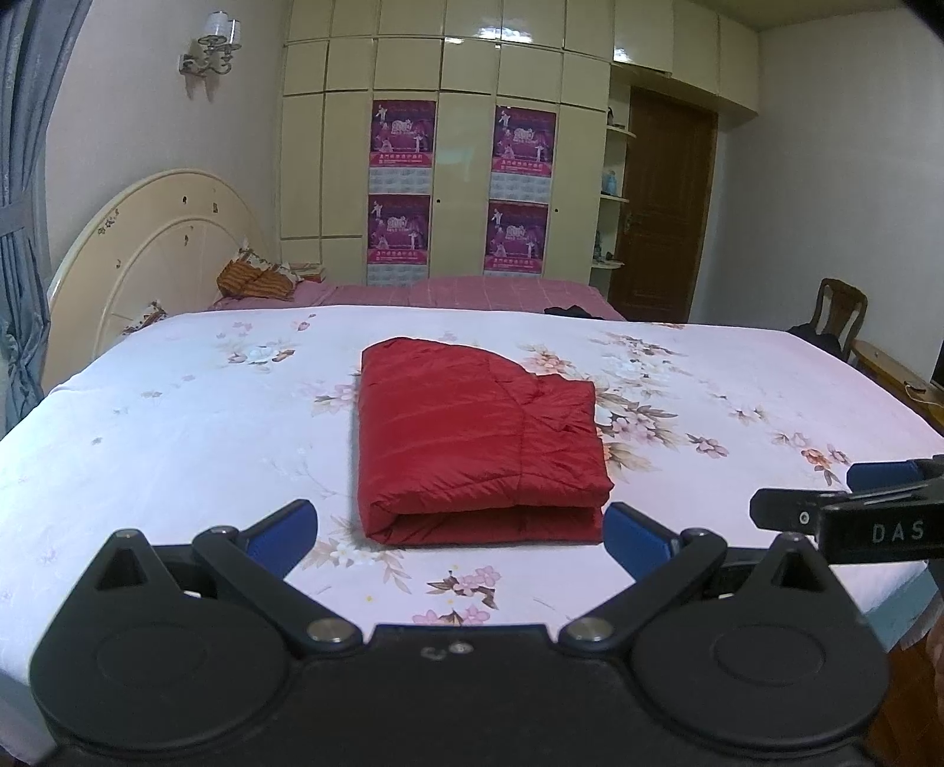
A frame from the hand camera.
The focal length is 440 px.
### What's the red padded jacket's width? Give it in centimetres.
22.4 centimeters.

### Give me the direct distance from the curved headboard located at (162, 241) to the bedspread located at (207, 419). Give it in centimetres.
120.7 centimeters.

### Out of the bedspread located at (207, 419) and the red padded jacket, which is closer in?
The red padded jacket.

